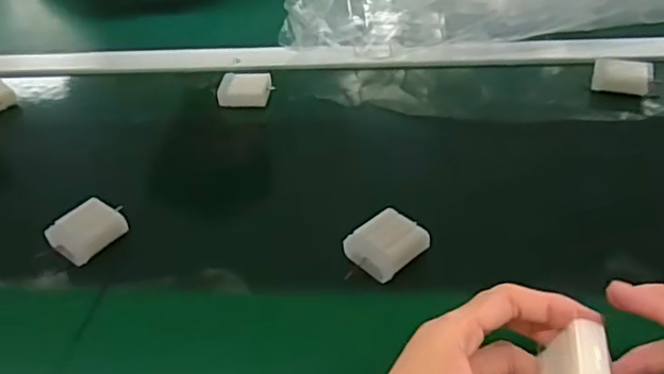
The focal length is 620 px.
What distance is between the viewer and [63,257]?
1.524ft

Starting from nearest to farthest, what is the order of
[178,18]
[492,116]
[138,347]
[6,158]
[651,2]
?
[138,347], [651,2], [492,116], [178,18], [6,158]

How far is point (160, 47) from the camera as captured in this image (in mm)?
907

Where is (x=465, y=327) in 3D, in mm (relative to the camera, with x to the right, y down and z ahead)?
(65, 68, 300)

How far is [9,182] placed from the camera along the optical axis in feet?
4.023

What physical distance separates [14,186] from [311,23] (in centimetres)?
84.1

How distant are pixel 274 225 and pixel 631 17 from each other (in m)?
0.767

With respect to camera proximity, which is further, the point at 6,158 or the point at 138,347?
the point at 6,158

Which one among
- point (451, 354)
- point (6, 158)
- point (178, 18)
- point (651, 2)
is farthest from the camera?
point (6, 158)

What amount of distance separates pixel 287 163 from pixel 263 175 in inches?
2.09

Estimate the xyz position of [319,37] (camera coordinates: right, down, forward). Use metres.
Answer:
(-0.013, -0.157, 0.652)

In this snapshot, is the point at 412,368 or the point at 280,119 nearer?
the point at 412,368

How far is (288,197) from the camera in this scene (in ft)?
3.993

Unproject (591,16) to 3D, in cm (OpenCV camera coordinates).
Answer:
(27.7, -18.2, 66.3)

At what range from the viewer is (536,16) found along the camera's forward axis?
0.641 meters

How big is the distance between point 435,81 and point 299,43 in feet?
0.572

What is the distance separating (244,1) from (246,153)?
1.133 ft

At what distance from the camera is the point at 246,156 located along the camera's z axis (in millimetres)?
1172

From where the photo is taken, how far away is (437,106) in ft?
2.458

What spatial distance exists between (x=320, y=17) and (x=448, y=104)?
187mm

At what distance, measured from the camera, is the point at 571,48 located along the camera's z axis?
0.658m

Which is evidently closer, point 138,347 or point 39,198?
point 138,347

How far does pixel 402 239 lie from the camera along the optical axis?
43.0 cm
